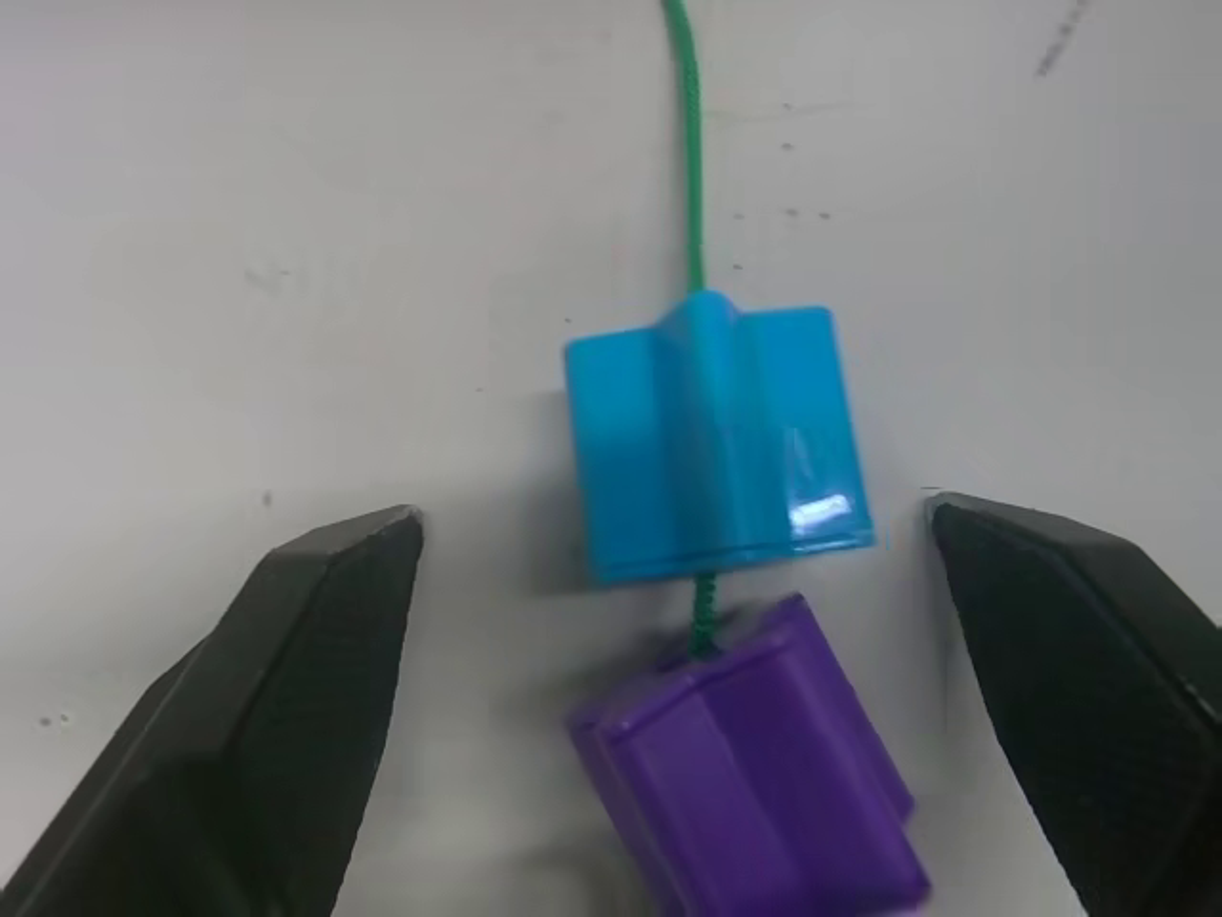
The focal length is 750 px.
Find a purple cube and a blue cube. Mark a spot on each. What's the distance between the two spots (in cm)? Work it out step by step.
Purple cube: pixel (757, 784), depth ≈ 7.7 cm
Blue cube: pixel (718, 438), depth ≈ 8.2 cm
Offset across the image ≈ 3.6 cm
Depth offset = 8.2 - 7.7 = 0.5 cm
Straight-line distance = √(offset across the image² + depth offset²) = √(3.6² + 0.5²) = 3.6 cm
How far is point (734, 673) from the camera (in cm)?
7.8
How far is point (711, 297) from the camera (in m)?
0.085
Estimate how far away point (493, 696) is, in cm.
9.9
